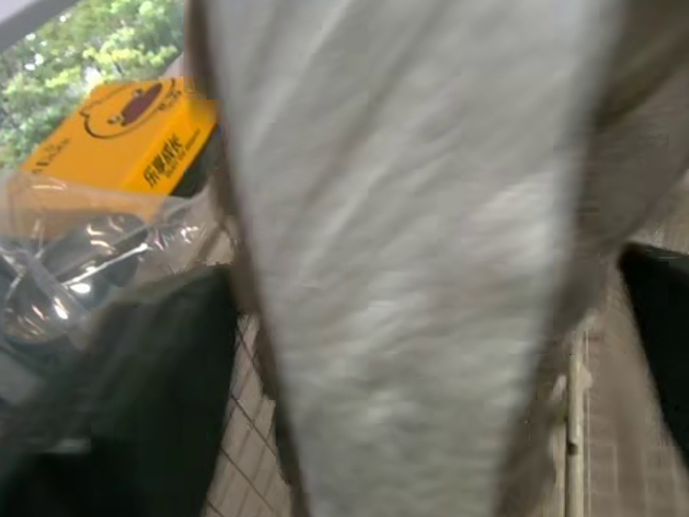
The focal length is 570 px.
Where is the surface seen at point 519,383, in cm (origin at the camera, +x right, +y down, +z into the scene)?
(2.3, 1.6, 7.5)

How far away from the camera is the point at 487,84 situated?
0.199ft

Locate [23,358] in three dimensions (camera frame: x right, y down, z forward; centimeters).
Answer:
(-16.0, 5.0, 29.3)

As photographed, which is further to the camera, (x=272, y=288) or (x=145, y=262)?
(x=145, y=262)

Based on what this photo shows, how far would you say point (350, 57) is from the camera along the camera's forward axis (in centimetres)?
6.1

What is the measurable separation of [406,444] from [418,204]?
35 millimetres

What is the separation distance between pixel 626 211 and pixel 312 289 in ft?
0.137

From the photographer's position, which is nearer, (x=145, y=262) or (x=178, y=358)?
(x=178, y=358)

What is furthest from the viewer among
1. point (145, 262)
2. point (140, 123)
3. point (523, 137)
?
point (140, 123)

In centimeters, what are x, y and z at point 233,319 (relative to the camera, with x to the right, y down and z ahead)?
(-1.7, 1.0, 9.1)

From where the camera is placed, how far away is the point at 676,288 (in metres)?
0.081

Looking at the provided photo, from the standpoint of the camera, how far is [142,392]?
64mm

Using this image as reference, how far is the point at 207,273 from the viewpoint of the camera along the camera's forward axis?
90mm

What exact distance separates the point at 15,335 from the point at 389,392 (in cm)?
27.6

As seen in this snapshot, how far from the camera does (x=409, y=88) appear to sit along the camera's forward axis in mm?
61

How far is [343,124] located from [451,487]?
53 mm

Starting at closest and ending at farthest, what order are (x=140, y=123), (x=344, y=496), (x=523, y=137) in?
(x=523, y=137), (x=344, y=496), (x=140, y=123)

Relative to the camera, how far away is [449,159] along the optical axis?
63 mm

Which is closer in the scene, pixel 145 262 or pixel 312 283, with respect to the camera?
pixel 312 283

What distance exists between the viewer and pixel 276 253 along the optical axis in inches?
2.84

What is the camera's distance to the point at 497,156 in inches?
2.46

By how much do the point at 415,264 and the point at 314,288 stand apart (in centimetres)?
1.3

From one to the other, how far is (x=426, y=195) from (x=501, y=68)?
0.016m
